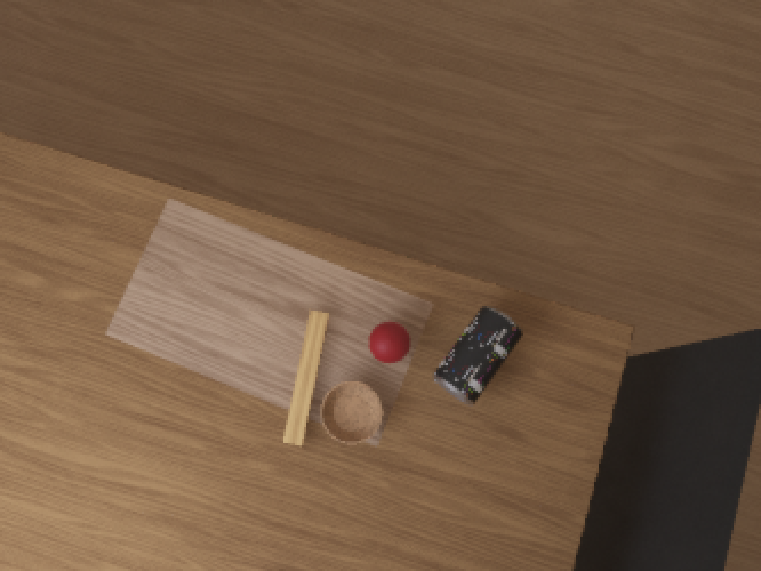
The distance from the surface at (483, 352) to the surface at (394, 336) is 11.7 centimeters.
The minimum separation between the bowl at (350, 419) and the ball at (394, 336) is 3.6 centimeters.
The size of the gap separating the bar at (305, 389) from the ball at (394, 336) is 6.2 centimeters.
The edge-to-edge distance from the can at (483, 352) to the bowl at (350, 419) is 7.7 centimeters.
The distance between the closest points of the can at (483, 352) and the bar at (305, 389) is 15.4 centimeters.
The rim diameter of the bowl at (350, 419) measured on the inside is 7.7 centimeters.
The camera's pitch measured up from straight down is 10°.
